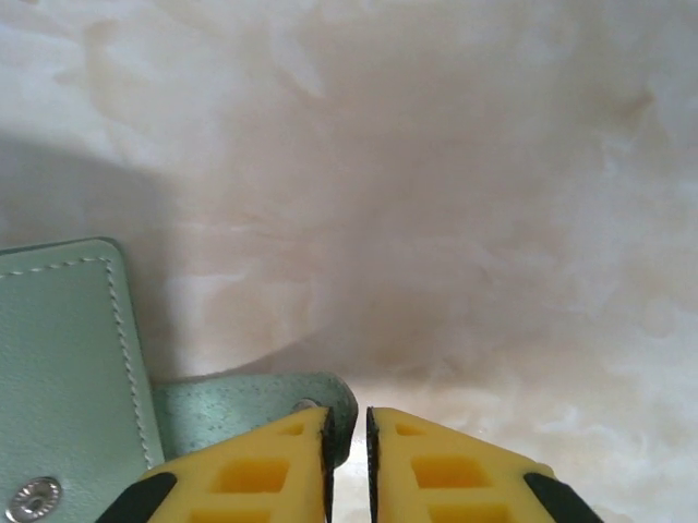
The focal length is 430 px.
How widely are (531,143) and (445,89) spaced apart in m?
0.026

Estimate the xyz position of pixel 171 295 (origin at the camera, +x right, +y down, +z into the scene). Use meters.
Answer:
(-0.046, 0.008, 0.111)

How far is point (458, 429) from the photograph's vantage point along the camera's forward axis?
12.1 cm

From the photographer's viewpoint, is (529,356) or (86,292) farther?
(529,356)

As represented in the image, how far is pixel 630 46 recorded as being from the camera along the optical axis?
109 millimetres

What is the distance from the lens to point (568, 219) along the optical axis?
0.114m

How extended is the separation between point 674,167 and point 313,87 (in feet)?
0.321

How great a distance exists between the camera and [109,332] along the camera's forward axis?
0.308 ft

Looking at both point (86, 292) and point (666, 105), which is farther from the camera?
point (666, 105)

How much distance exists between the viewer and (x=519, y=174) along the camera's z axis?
0.112m

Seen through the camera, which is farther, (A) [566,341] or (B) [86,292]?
(A) [566,341]

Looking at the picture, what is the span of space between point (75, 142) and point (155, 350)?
5.6 cm

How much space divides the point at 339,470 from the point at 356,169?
8.3cm

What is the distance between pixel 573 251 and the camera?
115 mm

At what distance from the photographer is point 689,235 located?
0.117 m

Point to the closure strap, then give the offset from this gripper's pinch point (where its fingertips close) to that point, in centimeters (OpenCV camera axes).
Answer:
[256, 409], offset (-2.5, 0.2, 1.8)

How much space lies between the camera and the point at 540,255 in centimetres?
11.5

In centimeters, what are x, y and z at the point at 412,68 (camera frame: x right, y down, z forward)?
(1.6, -4.9, 10.6)
